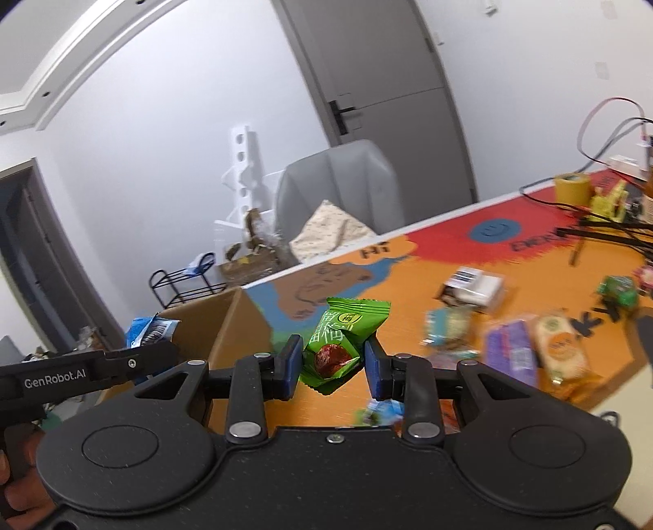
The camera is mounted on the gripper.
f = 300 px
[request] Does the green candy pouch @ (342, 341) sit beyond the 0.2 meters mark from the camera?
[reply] No.
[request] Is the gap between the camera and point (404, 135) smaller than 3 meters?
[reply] Yes.
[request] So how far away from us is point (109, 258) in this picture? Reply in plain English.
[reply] About 2.20 meters.
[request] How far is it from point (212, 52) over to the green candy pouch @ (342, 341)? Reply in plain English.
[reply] 2.20 meters or so.
